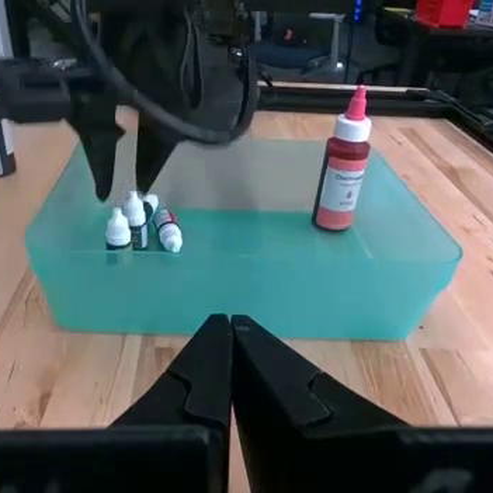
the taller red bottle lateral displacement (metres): 0.113 right
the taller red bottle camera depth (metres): 0.364
